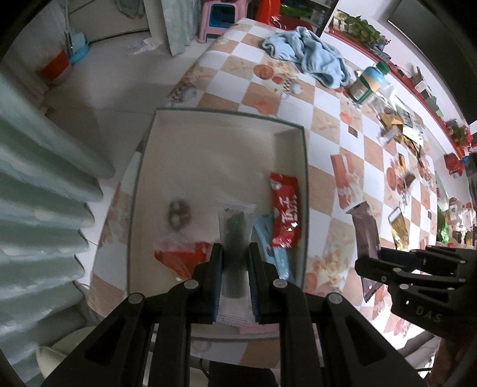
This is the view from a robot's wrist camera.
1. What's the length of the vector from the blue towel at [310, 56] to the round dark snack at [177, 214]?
39.5cm.
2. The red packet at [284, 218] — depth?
22.1cm.
